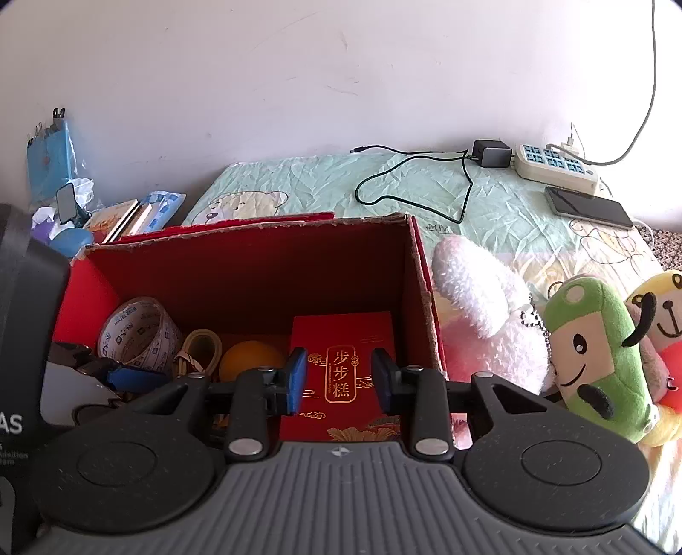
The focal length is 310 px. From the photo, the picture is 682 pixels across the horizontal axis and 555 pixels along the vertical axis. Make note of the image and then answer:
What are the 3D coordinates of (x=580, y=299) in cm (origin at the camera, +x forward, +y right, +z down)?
(17.4, 16.4, 1.5)

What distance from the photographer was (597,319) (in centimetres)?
15.8

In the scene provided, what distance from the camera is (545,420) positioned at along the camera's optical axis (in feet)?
0.188

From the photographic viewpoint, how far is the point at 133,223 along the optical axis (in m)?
0.506

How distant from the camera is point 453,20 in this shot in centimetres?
38.6

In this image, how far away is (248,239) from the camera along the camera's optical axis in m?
0.220

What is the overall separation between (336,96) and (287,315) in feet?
1.425

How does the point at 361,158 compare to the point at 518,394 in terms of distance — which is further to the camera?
the point at 361,158

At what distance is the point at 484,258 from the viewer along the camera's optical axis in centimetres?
14.3

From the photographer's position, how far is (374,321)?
9.89 inches

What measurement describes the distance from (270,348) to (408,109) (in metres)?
0.491

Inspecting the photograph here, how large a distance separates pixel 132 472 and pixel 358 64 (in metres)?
0.595

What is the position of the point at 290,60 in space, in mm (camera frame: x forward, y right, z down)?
(470, -93, -386)

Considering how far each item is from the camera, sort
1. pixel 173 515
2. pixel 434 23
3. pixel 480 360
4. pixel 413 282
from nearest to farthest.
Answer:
pixel 173 515 < pixel 480 360 < pixel 413 282 < pixel 434 23

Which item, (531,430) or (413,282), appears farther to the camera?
(413,282)

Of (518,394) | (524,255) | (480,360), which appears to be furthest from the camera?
(524,255)

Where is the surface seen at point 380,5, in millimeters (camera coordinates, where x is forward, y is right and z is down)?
(386, 64, -453)

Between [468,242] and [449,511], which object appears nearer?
[449,511]

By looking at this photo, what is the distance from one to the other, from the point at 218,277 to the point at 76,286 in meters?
0.145

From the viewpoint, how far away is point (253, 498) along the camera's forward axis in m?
0.043

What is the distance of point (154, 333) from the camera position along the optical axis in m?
0.304

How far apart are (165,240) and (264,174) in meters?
0.380

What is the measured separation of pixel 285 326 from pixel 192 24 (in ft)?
1.907
